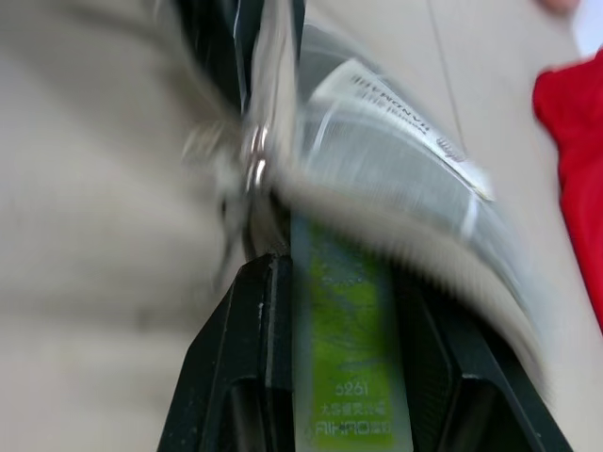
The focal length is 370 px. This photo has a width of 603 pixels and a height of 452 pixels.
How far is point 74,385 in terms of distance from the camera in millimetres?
120

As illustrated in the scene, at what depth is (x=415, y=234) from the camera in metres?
0.076

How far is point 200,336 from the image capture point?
7.0 centimetres

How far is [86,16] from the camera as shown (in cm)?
16.3

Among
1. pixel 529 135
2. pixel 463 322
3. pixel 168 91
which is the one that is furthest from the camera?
pixel 529 135

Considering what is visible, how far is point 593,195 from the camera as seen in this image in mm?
397

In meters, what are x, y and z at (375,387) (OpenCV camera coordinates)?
(0.017, 0.035, 0.079)

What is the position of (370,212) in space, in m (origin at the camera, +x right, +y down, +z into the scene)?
(0.016, -0.003, 0.080)

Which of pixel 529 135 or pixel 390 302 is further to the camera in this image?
pixel 529 135

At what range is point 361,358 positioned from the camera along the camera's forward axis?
0.264 ft

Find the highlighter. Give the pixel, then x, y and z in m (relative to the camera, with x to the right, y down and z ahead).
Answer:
(348, 378), at (0.011, 0.033, 0.079)

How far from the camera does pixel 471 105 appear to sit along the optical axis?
359 mm

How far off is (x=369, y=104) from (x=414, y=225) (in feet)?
0.155

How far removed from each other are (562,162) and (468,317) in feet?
1.479

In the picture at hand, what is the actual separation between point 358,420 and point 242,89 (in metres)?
0.083

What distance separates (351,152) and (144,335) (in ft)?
0.334

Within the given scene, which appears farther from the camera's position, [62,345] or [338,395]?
[62,345]

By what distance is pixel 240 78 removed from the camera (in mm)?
97
